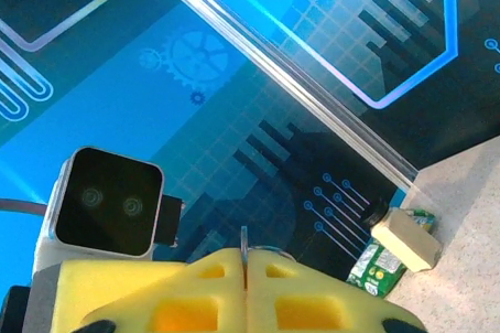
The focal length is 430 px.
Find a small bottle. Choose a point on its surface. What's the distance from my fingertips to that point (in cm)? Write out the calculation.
Where the fingertips would meet: pixel (246, 275), depth ≈ 9.3 cm
Small bottle: pixel (394, 228), depth ≈ 57.0 cm
Forward = object depth - fingertip depth = 57.0 - 9.3 = 47.7 cm
Right of the fingertips ≈ 20.3 cm
Down from the fingertips ≈ 11.7 cm
Total distance = sqrt(forward^2 + right^2 + down^2) = sqrt(47.7^2 + 20.3^2 + 11.7^2) = 53.1 cm
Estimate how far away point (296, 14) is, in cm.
81.8
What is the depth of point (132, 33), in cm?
85.9
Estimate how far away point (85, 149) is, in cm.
18.5
